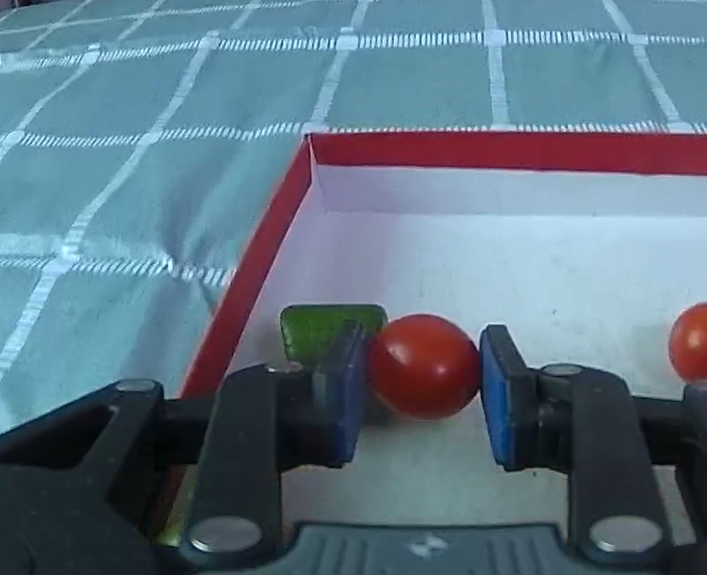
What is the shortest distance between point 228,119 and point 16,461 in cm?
28.1

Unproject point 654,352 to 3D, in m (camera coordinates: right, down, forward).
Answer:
(0.091, 0.022, 0.195)

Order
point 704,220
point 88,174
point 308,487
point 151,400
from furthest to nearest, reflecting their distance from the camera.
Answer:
point 88,174
point 704,220
point 308,487
point 151,400

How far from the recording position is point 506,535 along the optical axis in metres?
0.063

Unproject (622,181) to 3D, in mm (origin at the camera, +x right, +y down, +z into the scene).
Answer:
(98, -37, 235)

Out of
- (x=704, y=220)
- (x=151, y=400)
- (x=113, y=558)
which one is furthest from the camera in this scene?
(x=704, y=220)

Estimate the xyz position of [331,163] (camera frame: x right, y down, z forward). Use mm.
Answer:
(-8, -46, 253)

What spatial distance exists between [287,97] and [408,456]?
229 mm

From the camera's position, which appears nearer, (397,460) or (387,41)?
(397,460)

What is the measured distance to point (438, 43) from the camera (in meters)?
0.390

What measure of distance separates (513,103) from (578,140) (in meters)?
0.104

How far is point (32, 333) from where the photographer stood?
0.760 ft

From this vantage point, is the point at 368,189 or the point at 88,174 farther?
the point at 88,174

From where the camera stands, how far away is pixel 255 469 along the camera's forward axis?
80mm

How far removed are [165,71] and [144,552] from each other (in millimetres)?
379

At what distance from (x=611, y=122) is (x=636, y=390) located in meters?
0.170

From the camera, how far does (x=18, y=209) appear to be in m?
0.295

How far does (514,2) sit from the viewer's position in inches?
17.25

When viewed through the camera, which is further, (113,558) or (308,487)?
(308,487)

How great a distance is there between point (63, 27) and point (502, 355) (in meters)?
0.511

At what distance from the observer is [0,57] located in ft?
1.449

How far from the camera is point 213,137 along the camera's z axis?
0.325 meters

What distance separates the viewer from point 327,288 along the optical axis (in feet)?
0.764
